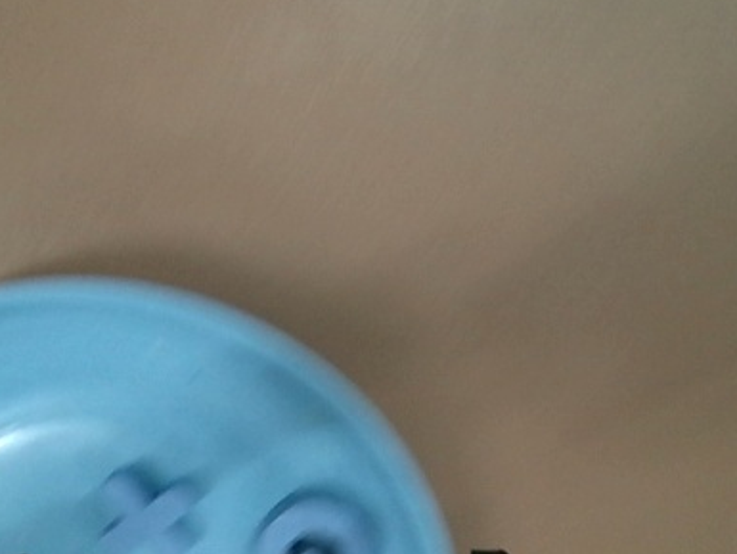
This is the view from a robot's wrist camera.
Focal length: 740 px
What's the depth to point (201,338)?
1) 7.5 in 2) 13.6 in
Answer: 1
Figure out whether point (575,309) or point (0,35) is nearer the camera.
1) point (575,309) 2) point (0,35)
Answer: 2
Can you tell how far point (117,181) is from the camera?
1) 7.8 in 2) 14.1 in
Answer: 1
